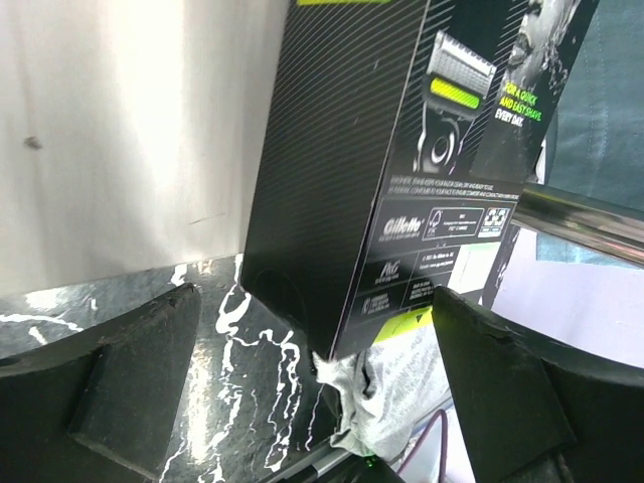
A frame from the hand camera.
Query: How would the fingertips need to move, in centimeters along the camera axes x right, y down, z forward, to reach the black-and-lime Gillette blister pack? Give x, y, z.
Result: (2.5, -5.4, -4.9)
